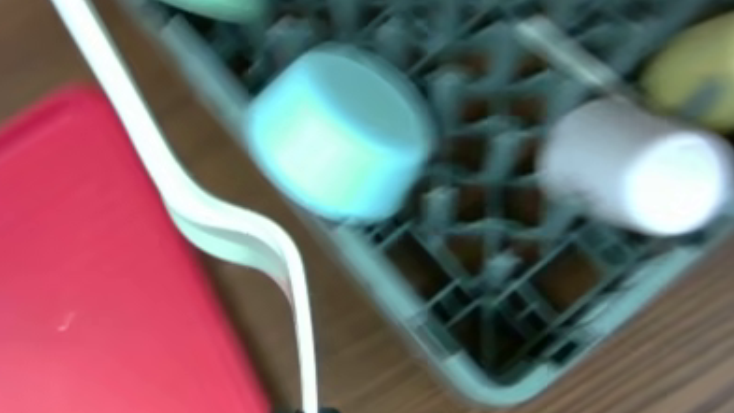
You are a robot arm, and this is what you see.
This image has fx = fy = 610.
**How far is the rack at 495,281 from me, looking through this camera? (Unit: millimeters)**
The rack at 495,281 sits 425 millimeters from the camera.

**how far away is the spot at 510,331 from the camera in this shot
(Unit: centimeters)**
From the lens, the spot at 510,331 is about 41.7 centimeters away.

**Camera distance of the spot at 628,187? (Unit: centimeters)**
The estimated depth of the spot at 628,187 from the camera is 33.6 centimeters.

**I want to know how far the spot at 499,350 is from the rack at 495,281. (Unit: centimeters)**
Straight-line distance, the spot at 499,350 to the rack at 495,281: 4.6 centimeters.

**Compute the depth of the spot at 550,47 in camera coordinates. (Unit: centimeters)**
From the lens, the spot at 550,47 is about 46.3 centimeters away.

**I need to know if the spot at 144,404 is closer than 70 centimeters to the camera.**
Yes

